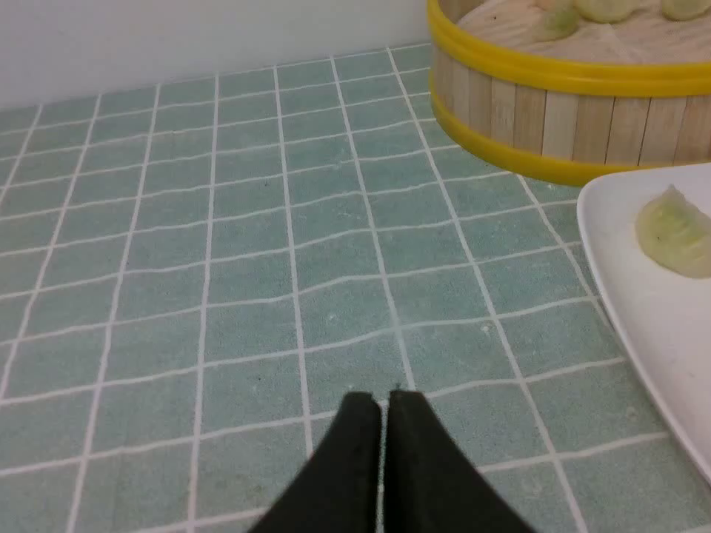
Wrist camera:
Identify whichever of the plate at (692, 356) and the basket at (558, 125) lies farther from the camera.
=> basket
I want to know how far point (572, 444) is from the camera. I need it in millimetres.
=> 262
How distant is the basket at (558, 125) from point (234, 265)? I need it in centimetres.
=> 19.6
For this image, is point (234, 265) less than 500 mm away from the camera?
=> yes
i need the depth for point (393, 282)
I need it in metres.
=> 0.345
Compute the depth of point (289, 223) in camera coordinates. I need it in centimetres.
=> 39.4
